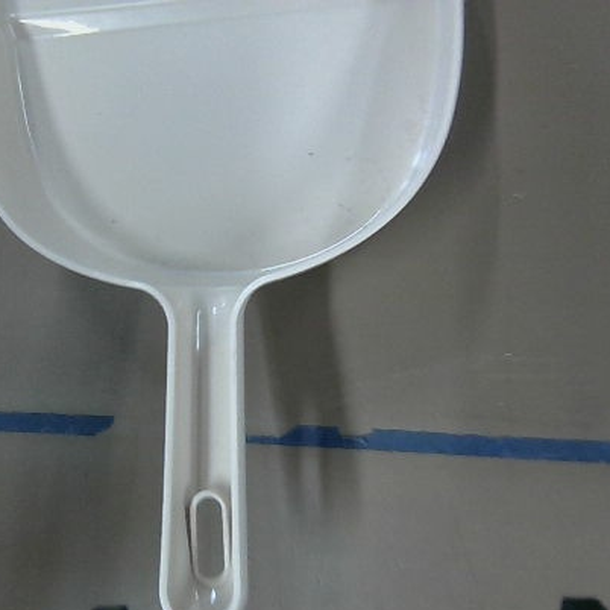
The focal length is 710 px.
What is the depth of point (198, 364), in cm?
23.9
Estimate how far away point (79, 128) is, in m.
0.308
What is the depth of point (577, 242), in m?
0.284
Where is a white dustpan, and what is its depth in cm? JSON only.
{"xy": [190, 152], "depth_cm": 30.2}
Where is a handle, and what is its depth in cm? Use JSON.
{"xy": [211, 398], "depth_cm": 23.7}
